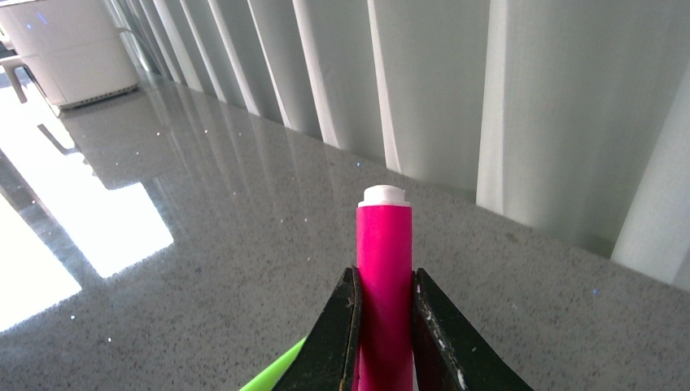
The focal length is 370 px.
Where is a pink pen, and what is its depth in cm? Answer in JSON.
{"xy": [384, 211], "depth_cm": 9.3}
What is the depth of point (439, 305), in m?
0.081
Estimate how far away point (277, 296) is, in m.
0.350
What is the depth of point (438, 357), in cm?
7.1
